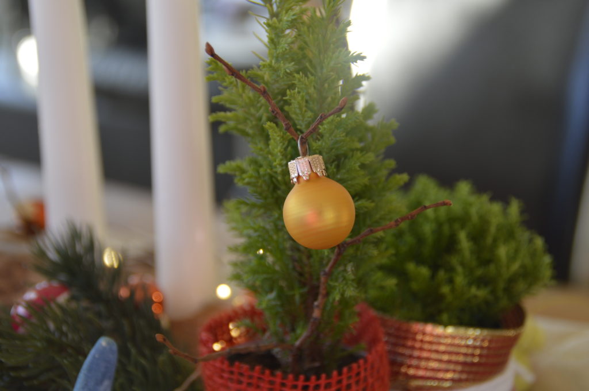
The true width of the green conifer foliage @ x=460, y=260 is 4.0 inches.
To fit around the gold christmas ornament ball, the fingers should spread 1.2 inches.
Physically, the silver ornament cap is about 0.6 inches in length.
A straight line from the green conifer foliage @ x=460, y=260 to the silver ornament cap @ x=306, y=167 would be 6.0 inches long.
